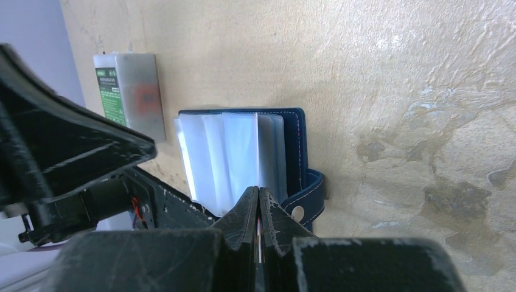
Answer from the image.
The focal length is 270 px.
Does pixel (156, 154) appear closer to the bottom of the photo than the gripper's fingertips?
No.

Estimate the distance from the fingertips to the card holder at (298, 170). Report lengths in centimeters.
Approximately 4.2cm.

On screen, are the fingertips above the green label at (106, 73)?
No.

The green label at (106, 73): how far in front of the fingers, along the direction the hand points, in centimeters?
18.7cm.

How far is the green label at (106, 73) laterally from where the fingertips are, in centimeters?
Around 17.6cm left.

